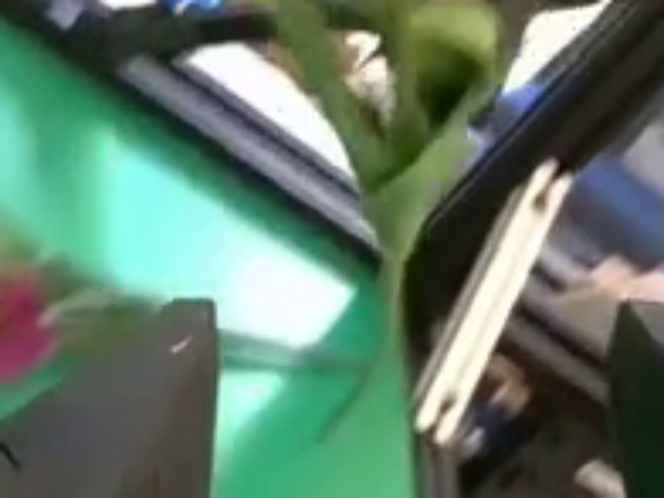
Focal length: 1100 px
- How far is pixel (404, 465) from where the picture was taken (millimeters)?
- Around 514 mm.
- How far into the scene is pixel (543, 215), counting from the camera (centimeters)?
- I'd estimate 59.1 cm.
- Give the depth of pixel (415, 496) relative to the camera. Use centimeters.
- Somewhere near 50.2 cm.
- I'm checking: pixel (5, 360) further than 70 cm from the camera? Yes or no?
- No.
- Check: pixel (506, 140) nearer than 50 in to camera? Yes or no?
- Yes.
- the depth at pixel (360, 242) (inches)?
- 24.8 in or so.
